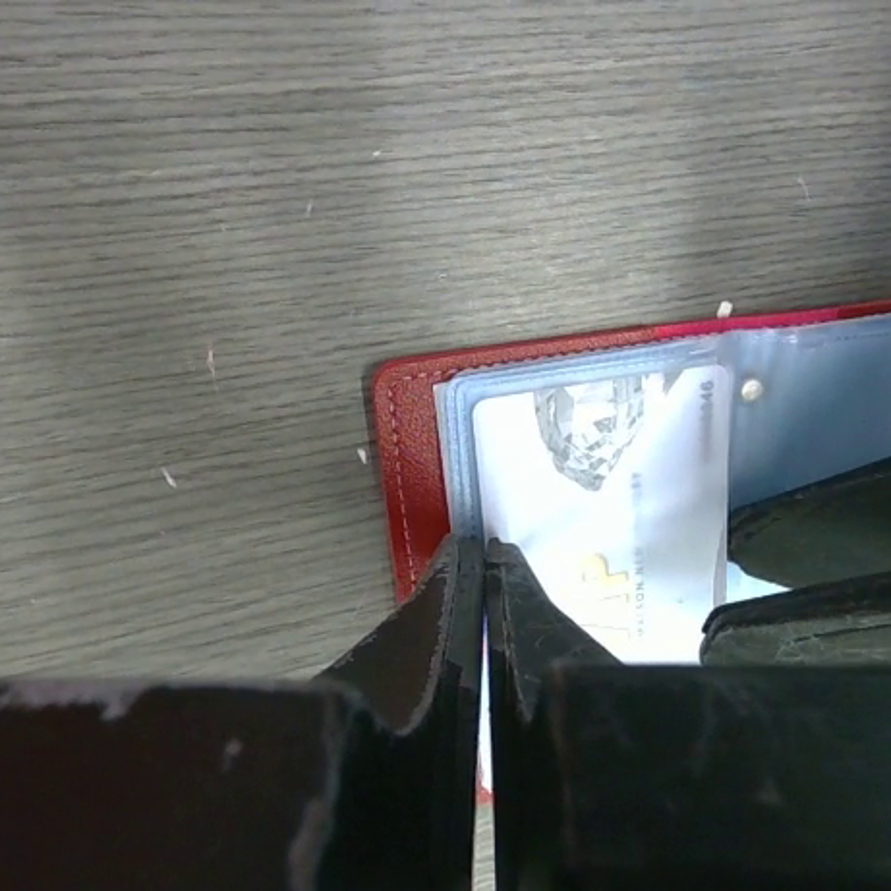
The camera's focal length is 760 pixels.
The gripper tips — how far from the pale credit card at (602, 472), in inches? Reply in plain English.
Straight-line range from the fingertips to the pale credit card at (602, 472): 1.2in.
